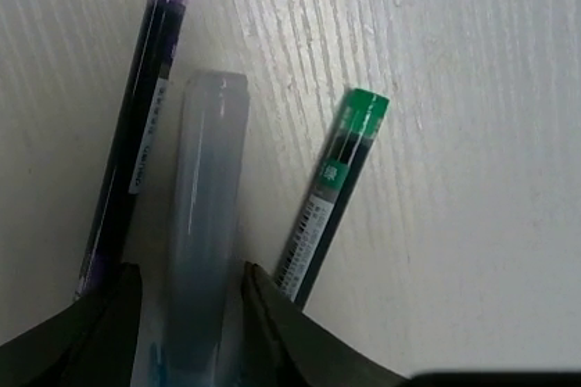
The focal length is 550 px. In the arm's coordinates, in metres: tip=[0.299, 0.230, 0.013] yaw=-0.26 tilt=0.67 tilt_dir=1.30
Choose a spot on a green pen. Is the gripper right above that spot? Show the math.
Green pen: at (362, 110)
Where the gripper would land: (190, 276)
Gap right in the picture ≈ 0.044 m
Gap up in the picture ≈ 0.045 m
Picture right, in the arm's axes = (cos(yaw), sin(yaw)) = (cos(-0.26), sin(-0.26)) = (0.966, -0.257)
Picture up, in the arm's axes = (-sin(yaw), cos(yaw)) = (0.257, 0.966)
Move = gap right × picture right + gap up × picture up = 0.044 × (0.966, -0.257) + 0.045 × (0.257, 0.966) = (0.054, 0.032) m
Target = tip + move = (0.299, 0.230) + (0.054, 0.032) = (0.353, 0.262) m
Distance to move = √(0.054² + 0.032²) = 0.063 m
Lined up (within 0.02 m)? 0.063 ≥ 0.02, so no
